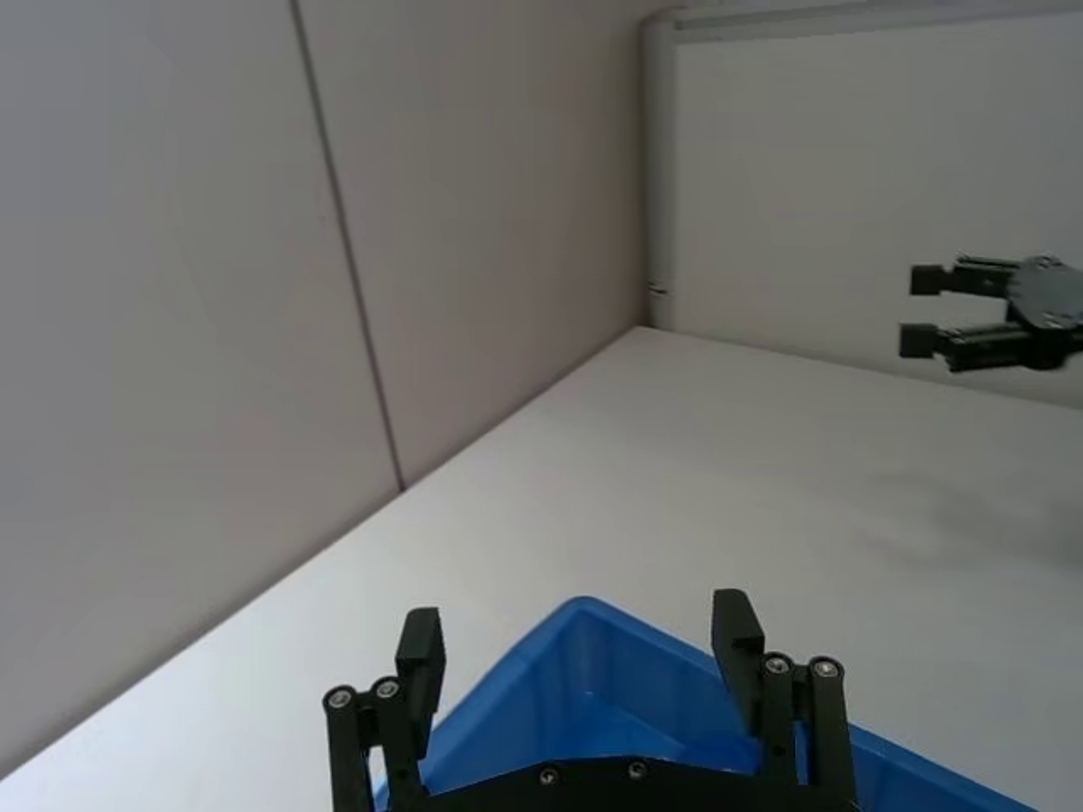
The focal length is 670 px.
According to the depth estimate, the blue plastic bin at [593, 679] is 380 mm from the camera.
